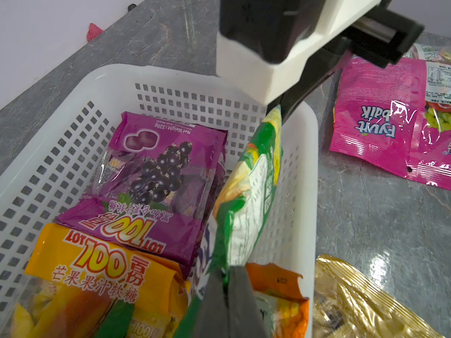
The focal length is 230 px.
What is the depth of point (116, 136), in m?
0.267
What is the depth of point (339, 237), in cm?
27.4
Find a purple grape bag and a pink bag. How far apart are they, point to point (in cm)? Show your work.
Purple grape bag: pixel (142, 207), depth ≈ 22.4 cm
Pink bag: pixel (414, 123), depth ≈ 32.6 cm
Offset across the image ≈ 35.6 cm
Depth offset = 32.6 - 22.4 = 10.2 cm
Straight-line distance = √(offset across the image² + depth offset²) = √(35.6² + 10.2²) = 37.0 cm
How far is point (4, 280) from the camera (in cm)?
20.2
